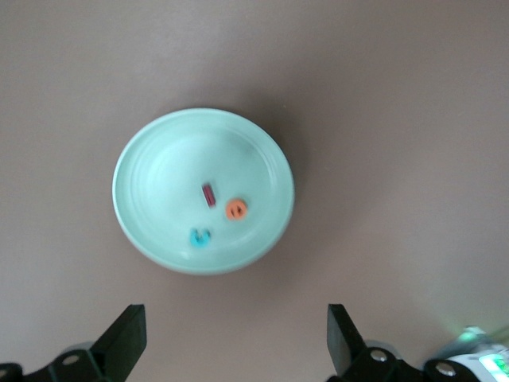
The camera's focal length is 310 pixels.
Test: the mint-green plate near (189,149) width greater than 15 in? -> No.
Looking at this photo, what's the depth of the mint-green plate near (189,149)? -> 33.9 cm.
